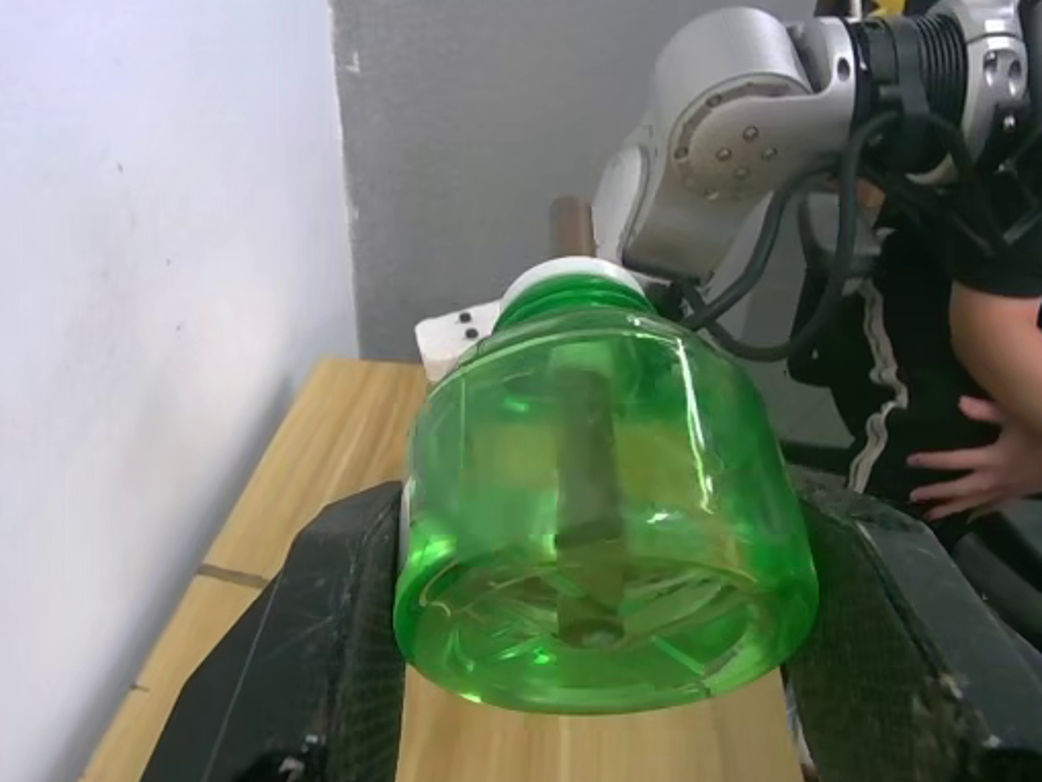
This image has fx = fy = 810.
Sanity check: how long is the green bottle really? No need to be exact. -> 55 millimetres
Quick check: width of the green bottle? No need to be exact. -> 38 millimetres
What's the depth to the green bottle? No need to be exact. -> 69 millimetres
